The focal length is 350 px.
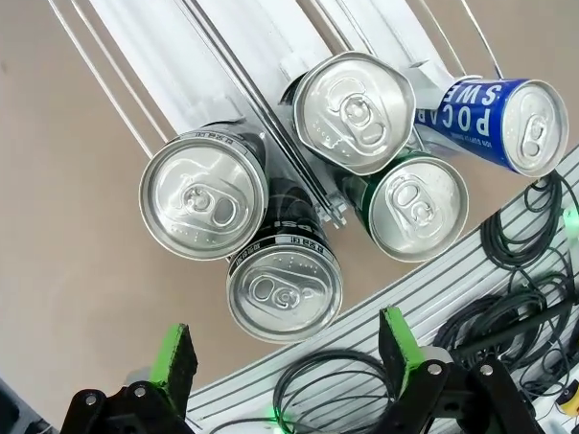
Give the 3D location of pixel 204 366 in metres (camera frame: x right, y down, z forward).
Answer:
(-0.093, 0.162, 0.348)

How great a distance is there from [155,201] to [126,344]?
0.271 m

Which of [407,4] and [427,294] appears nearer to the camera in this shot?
[407,4]

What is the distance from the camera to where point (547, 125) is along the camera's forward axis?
0.470 feet

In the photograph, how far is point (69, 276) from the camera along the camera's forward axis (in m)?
0.306

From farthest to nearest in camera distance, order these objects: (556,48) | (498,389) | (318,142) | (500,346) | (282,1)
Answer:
1. (500,346)
2. (556,48)
3. (282,1)
4. (318,142)
5. (498,389)

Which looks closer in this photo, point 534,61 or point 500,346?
point 534,61

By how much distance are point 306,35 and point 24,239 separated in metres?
0.338

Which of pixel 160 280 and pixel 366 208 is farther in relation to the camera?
pixel 160 280

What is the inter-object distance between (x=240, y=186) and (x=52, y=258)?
280mm

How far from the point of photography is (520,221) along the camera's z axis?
0.469m

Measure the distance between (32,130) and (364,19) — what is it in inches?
12.28

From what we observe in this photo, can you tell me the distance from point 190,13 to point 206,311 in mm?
268

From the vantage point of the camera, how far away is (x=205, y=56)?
246mm

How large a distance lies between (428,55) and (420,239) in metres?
0.183

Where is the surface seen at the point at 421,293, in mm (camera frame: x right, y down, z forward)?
(203, 118, 502)

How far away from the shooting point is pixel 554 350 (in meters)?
0.556

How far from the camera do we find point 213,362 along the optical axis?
34.6cm

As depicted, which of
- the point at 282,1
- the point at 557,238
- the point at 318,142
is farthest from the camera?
the point at 557,238

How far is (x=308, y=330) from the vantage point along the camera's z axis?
16.2cm

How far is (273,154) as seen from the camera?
0.894 feet

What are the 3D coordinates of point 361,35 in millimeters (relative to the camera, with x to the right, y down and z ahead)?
(57, -144, 247)

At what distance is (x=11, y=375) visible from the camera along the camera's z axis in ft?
1.159
